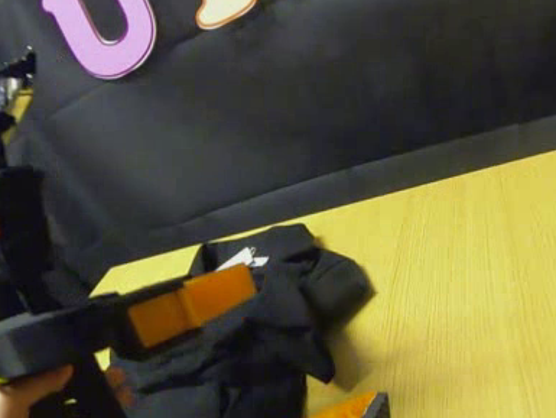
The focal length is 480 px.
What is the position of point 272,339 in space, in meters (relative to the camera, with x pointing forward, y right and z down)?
(0.383, -0.010, 0.118)

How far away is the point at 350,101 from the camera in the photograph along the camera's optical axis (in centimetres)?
78.0

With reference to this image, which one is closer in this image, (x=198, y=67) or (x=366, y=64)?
(x=366, y=64)

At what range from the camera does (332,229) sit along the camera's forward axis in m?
0.601

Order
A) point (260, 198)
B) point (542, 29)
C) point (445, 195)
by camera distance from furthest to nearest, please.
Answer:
point (260, 198)
point (542, 29)
point (445, 195)

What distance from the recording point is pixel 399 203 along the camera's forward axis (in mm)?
575

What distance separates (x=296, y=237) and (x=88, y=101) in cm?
64.7

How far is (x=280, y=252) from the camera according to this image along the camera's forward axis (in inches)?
23.34

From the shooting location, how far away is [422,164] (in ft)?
2.624

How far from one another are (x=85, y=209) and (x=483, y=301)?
1.006m

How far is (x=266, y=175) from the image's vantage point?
911 millimetres

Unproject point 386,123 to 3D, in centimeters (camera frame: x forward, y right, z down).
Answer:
(77.9, 17.7, -16.4)

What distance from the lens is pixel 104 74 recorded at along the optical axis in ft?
2.980

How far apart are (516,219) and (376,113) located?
1.343 feet

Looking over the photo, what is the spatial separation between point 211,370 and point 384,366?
157 mm

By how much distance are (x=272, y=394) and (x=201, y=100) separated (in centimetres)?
64.6

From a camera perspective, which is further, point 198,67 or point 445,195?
point 198,67

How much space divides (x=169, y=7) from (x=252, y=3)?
0.168 meters

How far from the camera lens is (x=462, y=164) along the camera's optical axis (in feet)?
2.540

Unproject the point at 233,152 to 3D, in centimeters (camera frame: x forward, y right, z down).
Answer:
(90.6, -9.0, -11.9)

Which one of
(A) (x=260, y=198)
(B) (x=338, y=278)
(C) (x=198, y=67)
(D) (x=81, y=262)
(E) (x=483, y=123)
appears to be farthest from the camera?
(D) (x=81, y=262)

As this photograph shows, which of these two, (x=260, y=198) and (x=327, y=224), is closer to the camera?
(x=327, y=224)

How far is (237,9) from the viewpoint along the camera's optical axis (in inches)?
29.61
